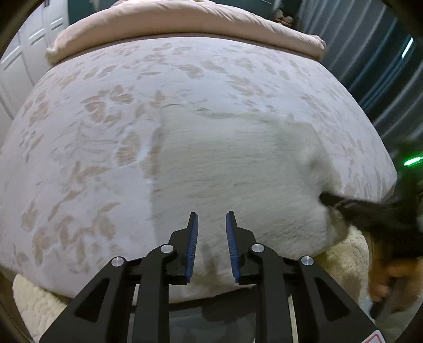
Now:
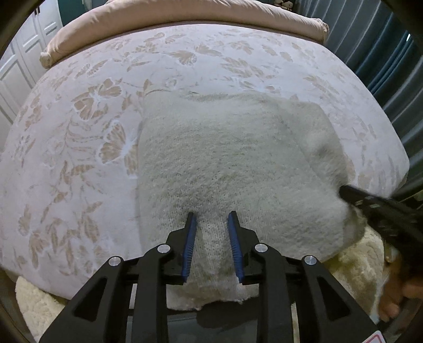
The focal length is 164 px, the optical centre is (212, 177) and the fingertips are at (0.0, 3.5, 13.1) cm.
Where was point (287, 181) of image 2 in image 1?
[284, 189]
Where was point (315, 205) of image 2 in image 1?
[307, 208]
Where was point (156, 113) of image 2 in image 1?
[172, 127]
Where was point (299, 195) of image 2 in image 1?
[293, 200]
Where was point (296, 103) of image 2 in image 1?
[292, 123]
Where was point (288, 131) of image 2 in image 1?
[285, 148]
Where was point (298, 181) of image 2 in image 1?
[292, 188]
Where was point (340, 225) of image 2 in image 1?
[326, 225]
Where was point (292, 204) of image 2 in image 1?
[287, 206]
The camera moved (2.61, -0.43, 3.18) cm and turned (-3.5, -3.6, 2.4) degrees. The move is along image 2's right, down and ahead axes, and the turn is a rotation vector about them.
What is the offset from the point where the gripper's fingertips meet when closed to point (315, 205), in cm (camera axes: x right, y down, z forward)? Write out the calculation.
Same point in image 1: (307, 208)
Lens distortion: too large to triangulate
Depth by eye: about 13.5 cm
Right of the camera: about 10.0 cm
Down from the camera: about 2.8 cm
Offset = (right, down, depth) - fingertips = (10.0, 2.8, 13.5) - (0.0, 3.5, 13.1) = (10.0, -0.7, 0.4) cm
Would the fingertips close on that exact spot? no
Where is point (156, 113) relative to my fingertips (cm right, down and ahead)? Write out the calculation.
Same point in image 1: (172, 127)
Lens distortion: too large to triangulate
Depth by eye: about 16.0 cm
Right of the camera: about -6.0 cm
Down from the camera: about -6.9 cm
Offset = (right, down, depth) - fingertips = (-6.0, -6.9, 16.0) - (0.0, 3.5, 13.1) = (-6.0, -10.4, 2.9) cm
Would the fingertips close on that exact spot? no
